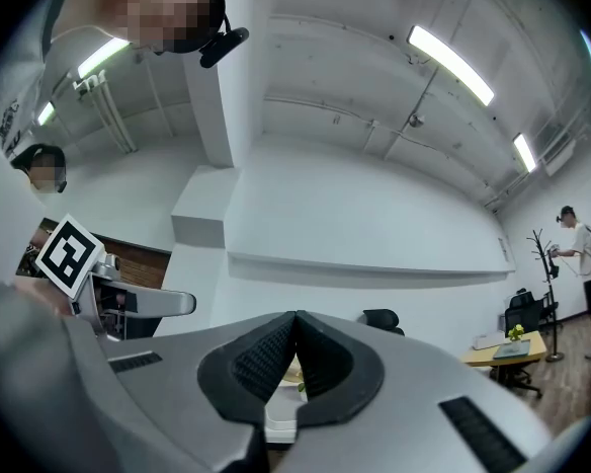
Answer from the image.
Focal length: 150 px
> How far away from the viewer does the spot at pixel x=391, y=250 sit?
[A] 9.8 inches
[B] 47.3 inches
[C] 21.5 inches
B
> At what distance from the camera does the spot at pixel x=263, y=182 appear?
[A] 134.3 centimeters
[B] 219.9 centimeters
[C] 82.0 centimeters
A
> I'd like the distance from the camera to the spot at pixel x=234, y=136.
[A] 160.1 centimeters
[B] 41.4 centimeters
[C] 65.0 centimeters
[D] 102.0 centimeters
D
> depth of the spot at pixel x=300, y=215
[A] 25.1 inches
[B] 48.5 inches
B
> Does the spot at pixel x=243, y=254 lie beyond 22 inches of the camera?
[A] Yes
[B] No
A
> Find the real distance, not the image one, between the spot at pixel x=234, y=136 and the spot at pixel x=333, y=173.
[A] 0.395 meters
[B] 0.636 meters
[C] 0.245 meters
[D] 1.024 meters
D
